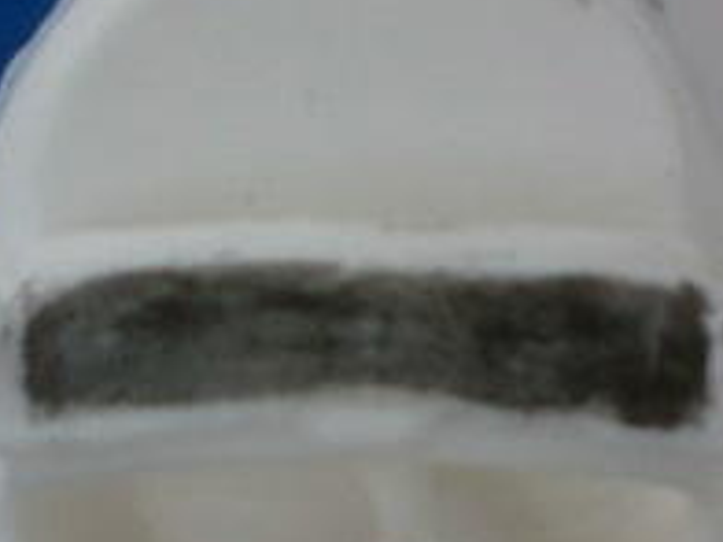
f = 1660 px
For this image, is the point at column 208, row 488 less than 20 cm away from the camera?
Yep.

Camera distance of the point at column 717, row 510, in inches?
Roughly 9.2 in from the viewpoint.

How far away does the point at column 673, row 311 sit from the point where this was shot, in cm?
Around 10.3 cm.

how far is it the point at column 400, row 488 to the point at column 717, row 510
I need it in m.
My estimate is 0.144 m.

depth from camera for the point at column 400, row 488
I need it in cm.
Somewhere near 9.9 cm.

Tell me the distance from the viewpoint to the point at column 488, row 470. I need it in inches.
Its depth is about 4.0 in.

